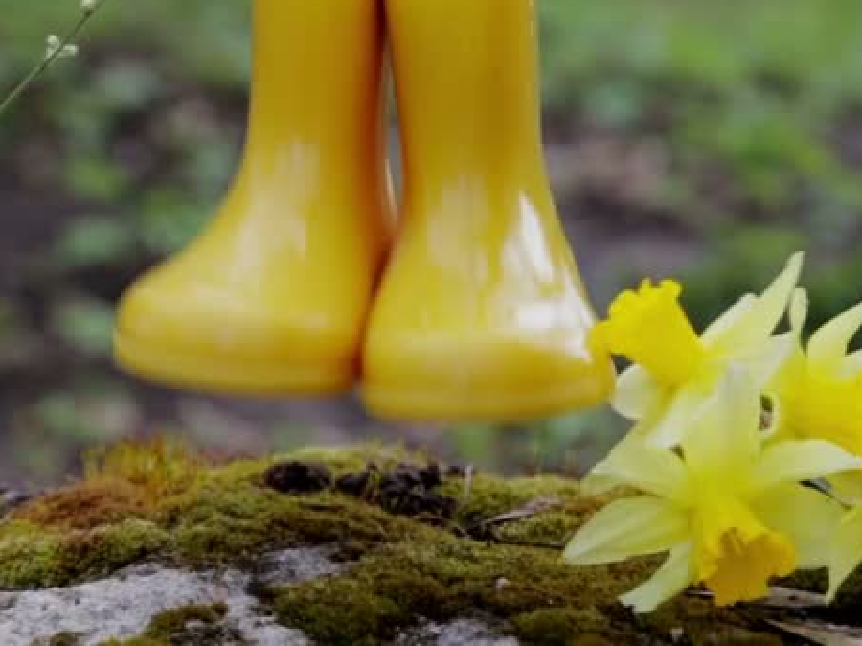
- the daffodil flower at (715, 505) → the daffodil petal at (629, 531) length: 1.1 in
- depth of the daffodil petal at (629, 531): 30.2 in
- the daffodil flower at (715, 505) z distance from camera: 29.6 in
